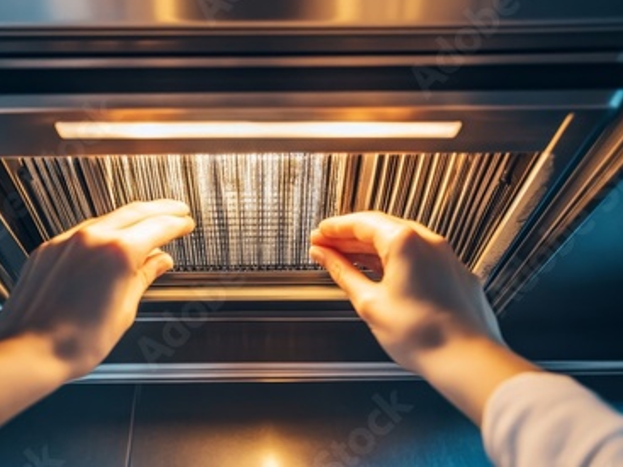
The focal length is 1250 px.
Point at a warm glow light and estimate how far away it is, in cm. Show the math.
Pixel: (260, 131)
Edge pixels: (56, 131), (457, 131)
Span in the image = 457 - 56 = 401 px
Real span ≈ 30.8 cm
Depth = focal length × real span / span in the image = 1250 × 30.8 / 401 = 96.0 cm
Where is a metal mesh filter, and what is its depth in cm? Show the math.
Pixel: (275, 199)
Edge pixels: (26, 199), (515, 194)
Span in the image = √((515 - 26)² + (199 - 194)²) = 489 px
Real span ≈ 42.5 cm
Depth = focal length × real span / span in the image = 1250 × 42.5 / 489 = 108.6 cm
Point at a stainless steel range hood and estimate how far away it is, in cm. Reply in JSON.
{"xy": [258, 165], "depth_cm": 104.5}
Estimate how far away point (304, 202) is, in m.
1.103
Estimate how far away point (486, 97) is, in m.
0.933
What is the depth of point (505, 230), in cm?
112.0
